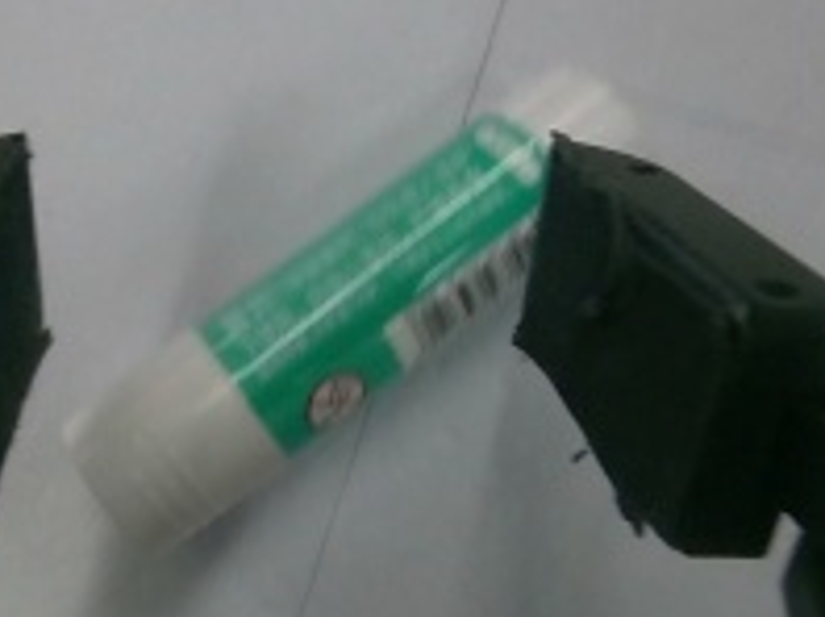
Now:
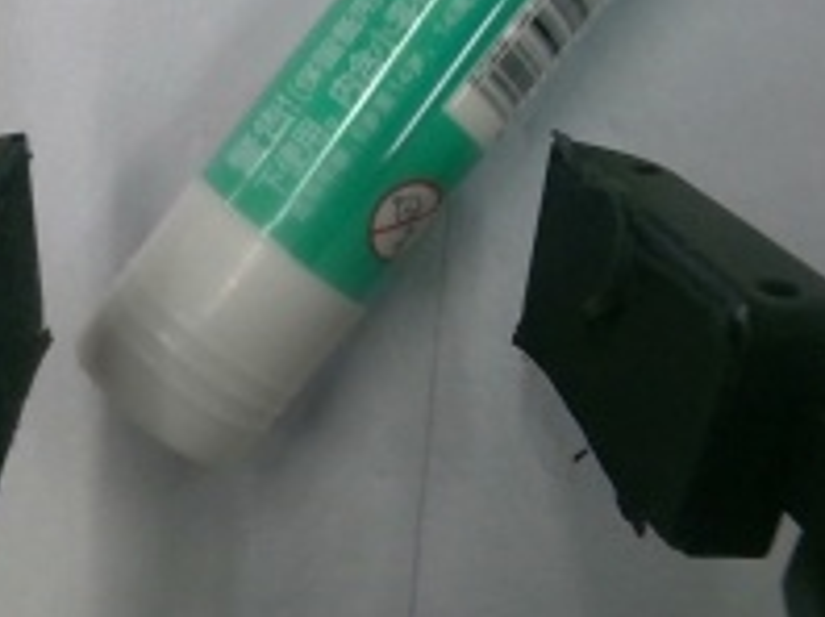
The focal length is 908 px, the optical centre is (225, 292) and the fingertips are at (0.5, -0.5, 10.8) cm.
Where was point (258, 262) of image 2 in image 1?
[222, 400]
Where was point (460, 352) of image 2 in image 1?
[362, 495]
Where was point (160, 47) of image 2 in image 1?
[187, 227]
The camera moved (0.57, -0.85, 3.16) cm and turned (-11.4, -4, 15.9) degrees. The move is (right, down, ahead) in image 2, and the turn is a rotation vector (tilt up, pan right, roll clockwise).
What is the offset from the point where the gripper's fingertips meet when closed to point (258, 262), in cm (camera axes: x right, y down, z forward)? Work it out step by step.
Match in image 1: (222, 400)
Lens distortion: small
Without the rotation = (222, 400) rotated by (11.4, 4, -15.9) degrees = (290, 209)
Parallax in y = 209 - 262 = -53 px
Pixels from centre = 209 - 292 = -83 px
Depth = (focal length * move down - pixels from centre * move ahead) / parallax = (908 * (-0.85) - (-83) * 3.16) / (-53) = (-771.8 - (-262.28)) / (-53) = -509.52 / (-53) = 9.6 cm
Right of the camera = (x - centre x) * depth / focal length = (258 - 225) * 9.6 / 908 = 0.3 cm
Down from the camera = (y - centre y) * depth / focal length = (262 - 292) * 9.6 / 908 = -0.3 cm
Offset = (right, down, depth) - fingertips = (0.3, -0.3, 9.6) - (0.5, -0.5, 10.8) = (-0.2, 0.2, -1.2) cm
Between the fingers? yes
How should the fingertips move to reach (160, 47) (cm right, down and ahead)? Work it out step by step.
Match in image 1: (187, 227)
Lens distortion: small
Without the rotation = (187, 227) rotated by (11.4, 4, -15.9) degrees = (207, 47)
Parallax in x = 207 - 160 = 47 px
Pixels from centre = 207 - 225 = -18 px
Depth = (focal length * move right - pixels from centre * move ahead) / parallax = (908 * 0.57 - (-18) * 3.16) / 47 = (517.56 - (-56.88)) / 47 = 574.44 / 47 = 12.2 cm
Right of the camera = (x - centre x) * depth / focal length = (160 - 225) * 12.2 / 908 = -0.9 cm
Down from the camera = (y - centre y) * depth / focal length = (47 - 292) * 12.2 / 908 = -3.3 cm
Offset = (right, down, depth) - fingertips = (-0.9, -3.3, 12.2) - (0.5, -0.5, 10.8) = (-1.4, -2.8, 1.4) cm
Between the fingers? no
